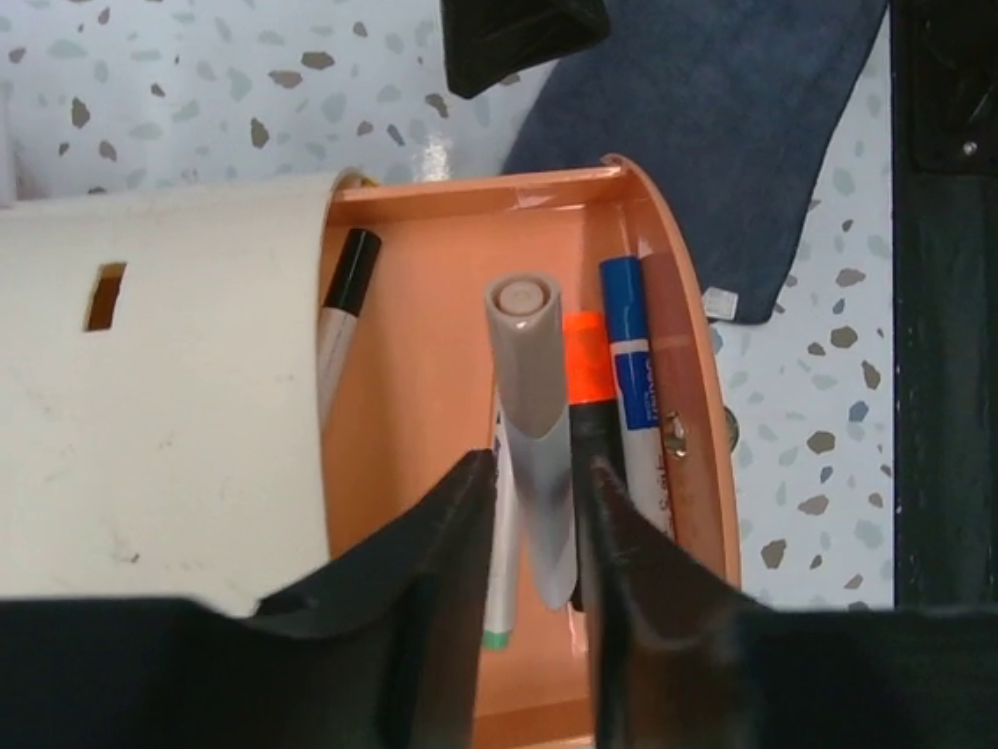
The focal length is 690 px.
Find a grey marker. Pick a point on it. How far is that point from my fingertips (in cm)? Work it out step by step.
Where the fingertips would meet: at (535, 467), depth ≈ 14.8 cm
Grey marker: at (533, 401), depth ≈ 13.1 cm
Forward = object depth - fingertip depth = 13.1 - 14.8 = -1.7 cm
Right of the fingertips ≈ 0.0 cm
Down from the fingertips ≈ -1.5 cm
Total distance = √(forward² + right² + down²) = √((-1.7)² + 0.0² + (-1.5)²) = 2.3 cm
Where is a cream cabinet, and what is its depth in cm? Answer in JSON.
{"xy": [159, 401], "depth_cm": 17.0}
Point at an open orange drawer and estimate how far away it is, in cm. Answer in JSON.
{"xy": [422, 278], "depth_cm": 25.0}
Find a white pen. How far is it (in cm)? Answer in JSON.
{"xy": [501, 621], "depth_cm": 23.6}
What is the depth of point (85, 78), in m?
0.419
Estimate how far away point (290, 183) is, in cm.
21.6
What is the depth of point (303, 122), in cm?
43.1
